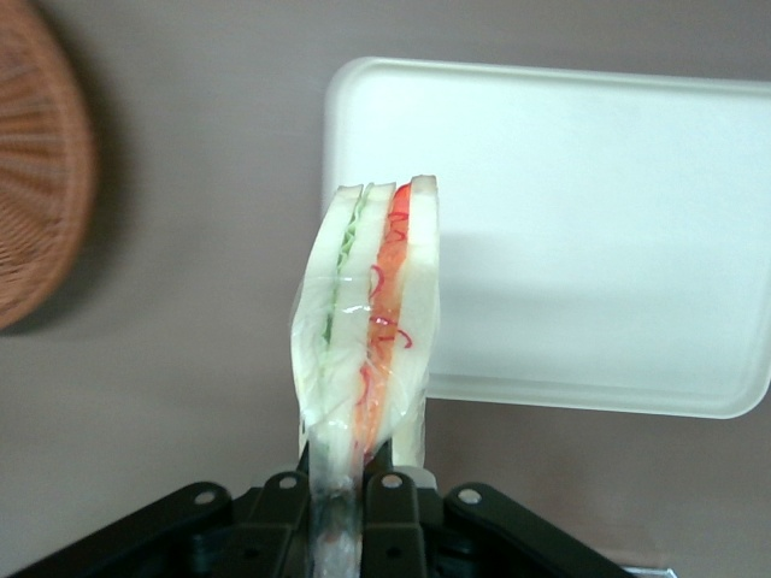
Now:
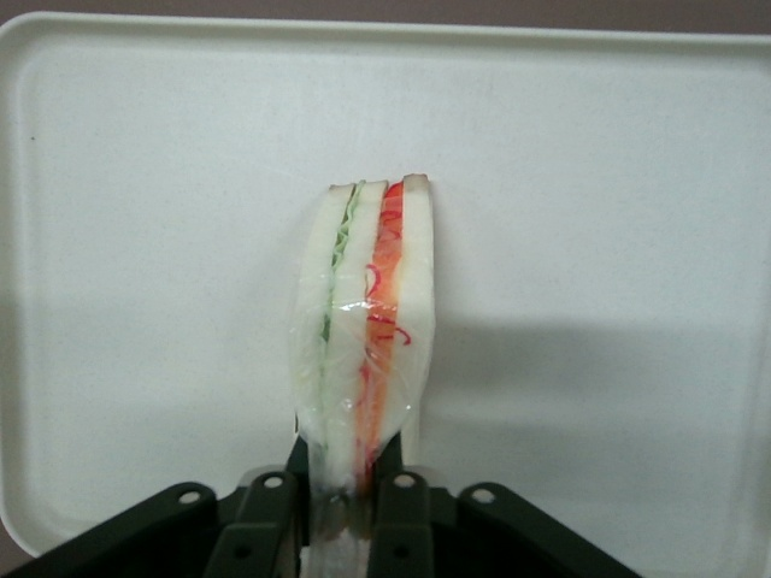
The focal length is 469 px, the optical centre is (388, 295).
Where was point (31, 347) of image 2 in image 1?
hidden
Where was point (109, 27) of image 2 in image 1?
[407, 63]
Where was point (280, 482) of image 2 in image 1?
on the gripper
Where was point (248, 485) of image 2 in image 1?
on the gripper
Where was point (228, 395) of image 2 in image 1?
[461, 292]
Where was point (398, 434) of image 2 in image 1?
on the gripper
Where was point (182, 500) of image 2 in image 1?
on the gripper
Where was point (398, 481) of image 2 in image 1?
on the gripper
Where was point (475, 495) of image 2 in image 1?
on the gripper
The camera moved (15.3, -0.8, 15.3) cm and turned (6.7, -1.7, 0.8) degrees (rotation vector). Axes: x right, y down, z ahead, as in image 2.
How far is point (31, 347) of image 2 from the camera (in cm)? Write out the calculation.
Match in image 1: hidden, so can't triangulate
Depth by eye ≈ 23.6 cm
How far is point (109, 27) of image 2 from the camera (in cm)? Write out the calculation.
Match in image 1: (407, 63)
Lens distortion: small
Without the rotation = (407, 63) rotated by (-6.7, 1.7, -0.8) degrees = (417, 127)
Parallax in x = 417 − 109 = 308 px
Pixels from centre = 417 − 388 = 29 px
Depth = (focal length × move right − pixels from centre × move ahead) / parallax = (469 × 15.3 − 29 × 15.3) / 308 = (7175.7 − 443.7) / 308 = 6732 / 308 = 21.9 cm
